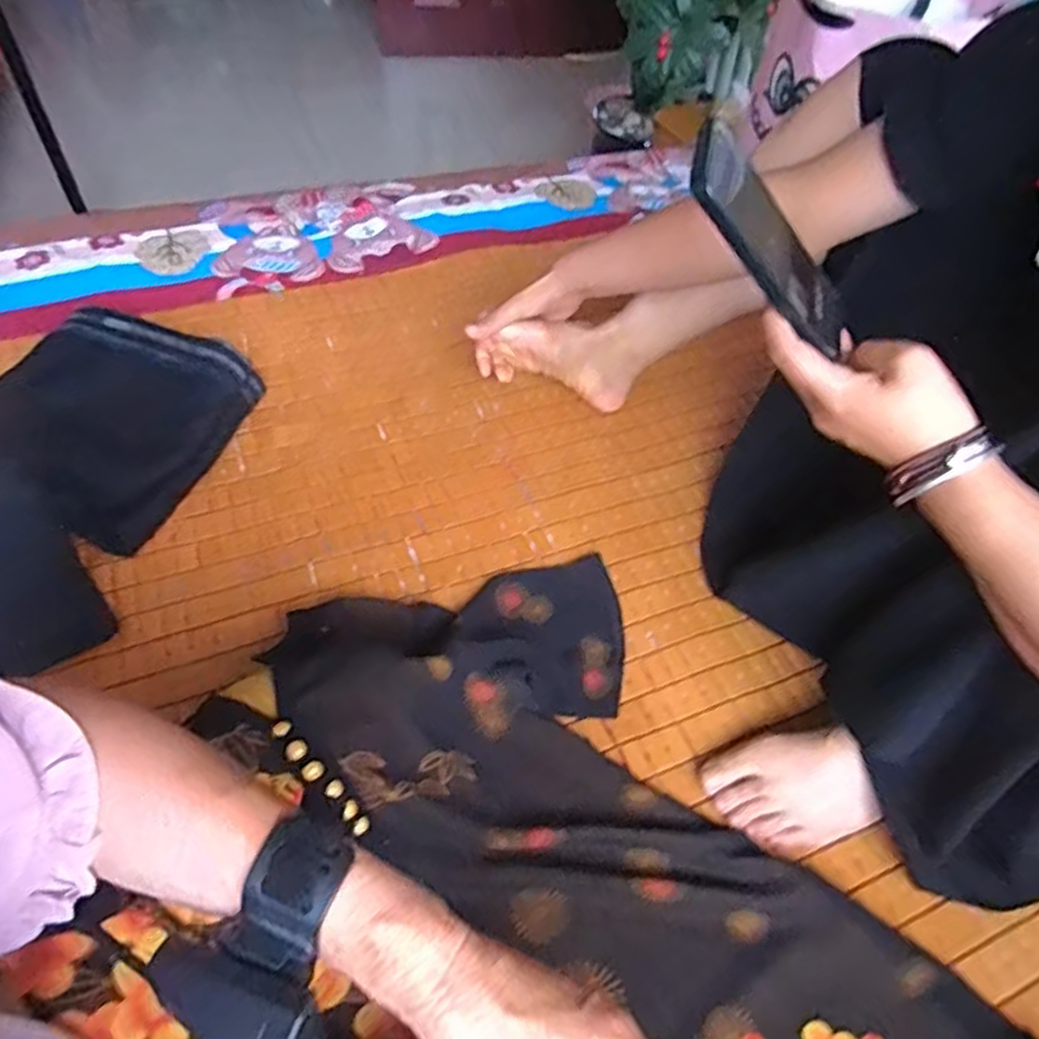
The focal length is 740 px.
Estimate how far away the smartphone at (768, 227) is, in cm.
45.2
